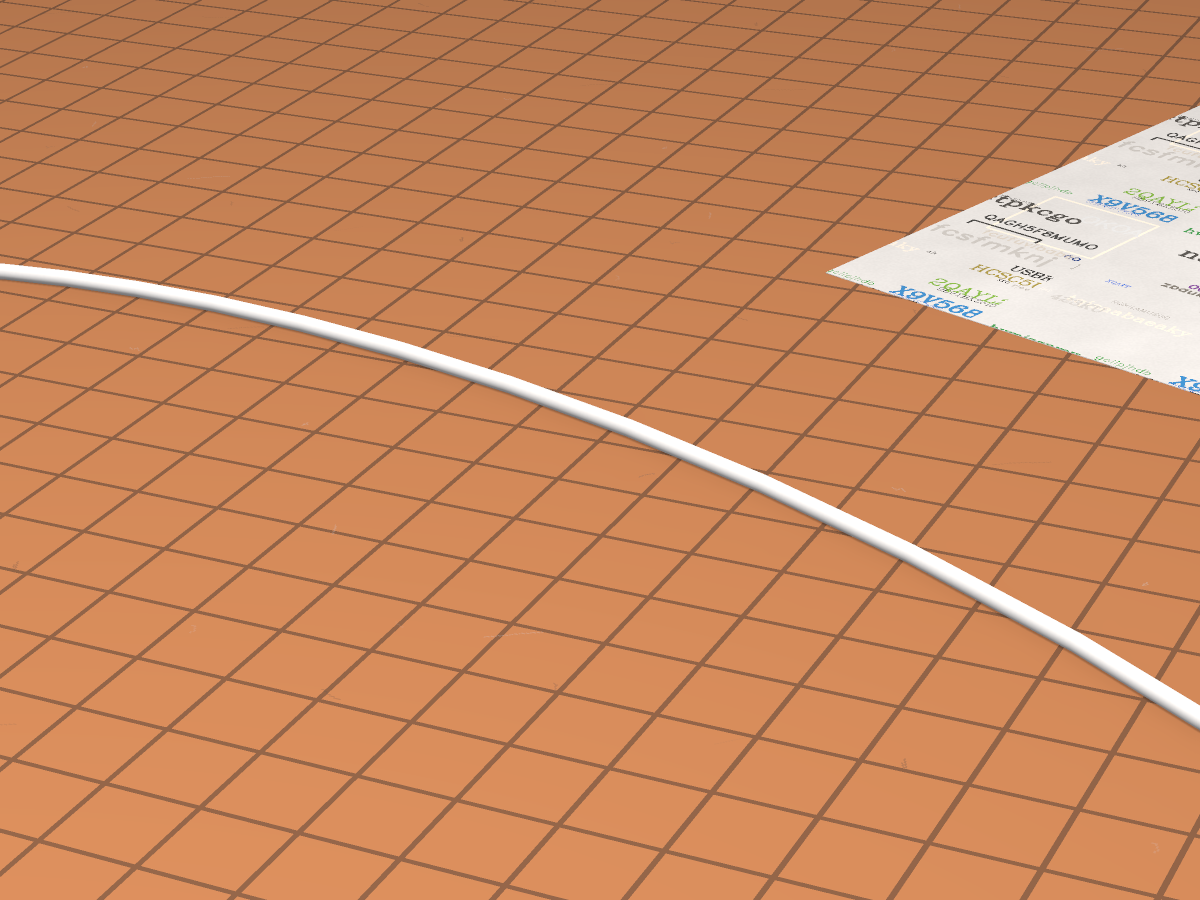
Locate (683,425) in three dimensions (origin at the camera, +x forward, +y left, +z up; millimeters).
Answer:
(712, -20, 6)

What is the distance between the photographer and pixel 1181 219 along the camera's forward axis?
823 millimetres

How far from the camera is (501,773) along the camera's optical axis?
57.3 cm

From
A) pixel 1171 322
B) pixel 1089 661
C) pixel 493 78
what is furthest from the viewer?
pixel 493 78

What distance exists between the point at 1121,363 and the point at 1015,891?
235 millimetres

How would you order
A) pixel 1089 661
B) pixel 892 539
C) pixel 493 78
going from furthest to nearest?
pixel 493 78 > pixel 892 539 > pixel 1089 661

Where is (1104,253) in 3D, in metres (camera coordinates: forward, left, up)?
(0.802, -0.137, 0.053)

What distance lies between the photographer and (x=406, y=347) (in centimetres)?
74.8

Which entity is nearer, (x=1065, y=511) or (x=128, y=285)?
(x=1065, y=511)

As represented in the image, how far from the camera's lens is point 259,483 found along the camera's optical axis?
2.262 feet

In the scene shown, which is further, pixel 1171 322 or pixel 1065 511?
pixel 1171 322

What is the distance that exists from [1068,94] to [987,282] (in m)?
0.156

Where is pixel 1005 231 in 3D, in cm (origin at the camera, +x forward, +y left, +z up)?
(81.8, -11.2, 6.0)

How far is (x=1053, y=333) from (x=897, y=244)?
0.072 m

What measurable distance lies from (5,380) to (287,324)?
0.242 ft

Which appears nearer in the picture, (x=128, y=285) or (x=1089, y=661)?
(x=1089, y=661)

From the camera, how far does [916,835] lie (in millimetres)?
549

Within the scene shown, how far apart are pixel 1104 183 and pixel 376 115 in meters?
0.227

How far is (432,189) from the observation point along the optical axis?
860 millimetres

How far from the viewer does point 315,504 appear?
679mm

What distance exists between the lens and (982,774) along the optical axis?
0.568 m

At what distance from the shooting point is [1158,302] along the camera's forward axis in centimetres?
77.1

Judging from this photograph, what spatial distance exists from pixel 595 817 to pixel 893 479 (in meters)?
0.156
